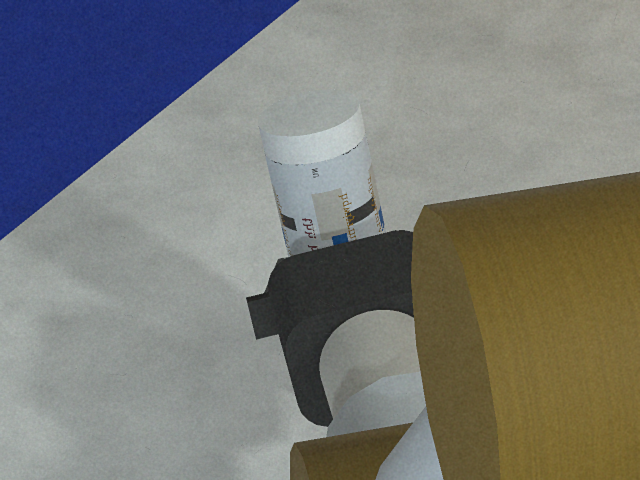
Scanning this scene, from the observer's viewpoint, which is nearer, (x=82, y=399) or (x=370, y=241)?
(x=370, y=241)

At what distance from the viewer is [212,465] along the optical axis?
1.099 m

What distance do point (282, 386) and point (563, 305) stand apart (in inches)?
24.73

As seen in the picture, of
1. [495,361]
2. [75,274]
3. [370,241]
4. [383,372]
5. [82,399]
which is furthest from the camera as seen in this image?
[75,274]

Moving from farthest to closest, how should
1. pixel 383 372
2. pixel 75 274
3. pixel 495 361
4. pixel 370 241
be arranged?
pixel 75 274 → pixel 370 241 → pixel 383 372 → pixel 495 361

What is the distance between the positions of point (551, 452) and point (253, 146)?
2.716 feet

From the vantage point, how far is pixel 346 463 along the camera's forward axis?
0.818 metres

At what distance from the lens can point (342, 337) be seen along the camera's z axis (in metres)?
0.954

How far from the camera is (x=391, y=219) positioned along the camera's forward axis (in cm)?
127.0

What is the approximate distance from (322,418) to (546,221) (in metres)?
0.453

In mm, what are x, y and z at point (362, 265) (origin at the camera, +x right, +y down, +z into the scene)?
(19, 12, 995)

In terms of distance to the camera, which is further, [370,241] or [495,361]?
[370,241]

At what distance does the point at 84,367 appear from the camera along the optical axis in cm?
116.9

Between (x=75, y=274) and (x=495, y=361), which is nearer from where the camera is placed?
(x=495, y=361)

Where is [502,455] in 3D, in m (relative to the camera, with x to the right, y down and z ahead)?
(0.044, 0.052, 0.525)

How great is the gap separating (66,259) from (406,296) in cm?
34.2

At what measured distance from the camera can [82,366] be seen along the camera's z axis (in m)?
1.170

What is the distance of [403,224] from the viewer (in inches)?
49.82

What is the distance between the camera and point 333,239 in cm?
104.7

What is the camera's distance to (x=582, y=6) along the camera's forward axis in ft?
4.809

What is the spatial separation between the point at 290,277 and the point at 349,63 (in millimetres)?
440

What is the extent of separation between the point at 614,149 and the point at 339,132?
34.0 centimetres

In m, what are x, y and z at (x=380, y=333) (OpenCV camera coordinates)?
(0.026, 0.041, 0.943)
